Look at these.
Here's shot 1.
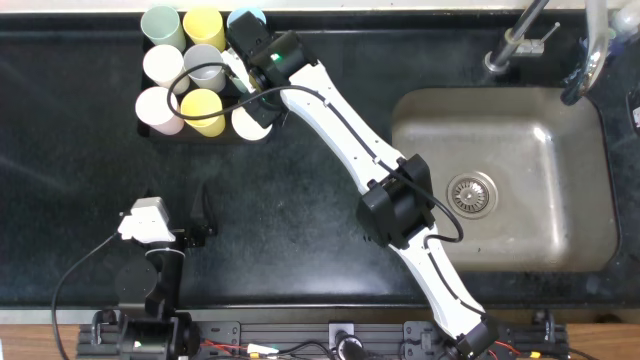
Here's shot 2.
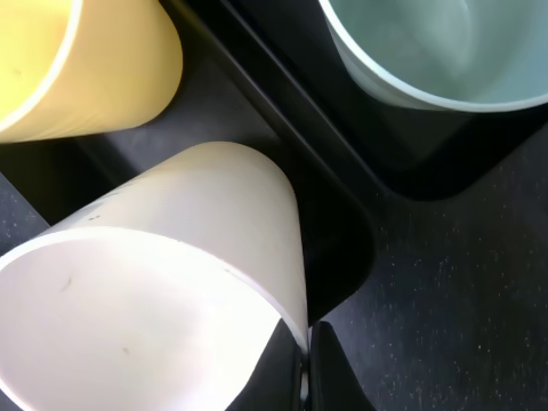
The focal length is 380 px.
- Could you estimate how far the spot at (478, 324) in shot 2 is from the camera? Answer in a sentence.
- The z-distance from the camera to the spot at (478, 324) in shot 2 is 15.7 cm.
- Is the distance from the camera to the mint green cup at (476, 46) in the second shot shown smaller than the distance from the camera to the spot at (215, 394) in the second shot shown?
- Nope
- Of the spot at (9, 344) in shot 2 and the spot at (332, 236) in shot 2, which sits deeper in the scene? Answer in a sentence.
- Between the spot at (9, 344) in shot 2 and the spot at (332, 236) in shot 2, the object deeper in the scene is the spot at (332, 236) in shot 2.
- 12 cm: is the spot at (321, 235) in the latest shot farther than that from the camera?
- Yep
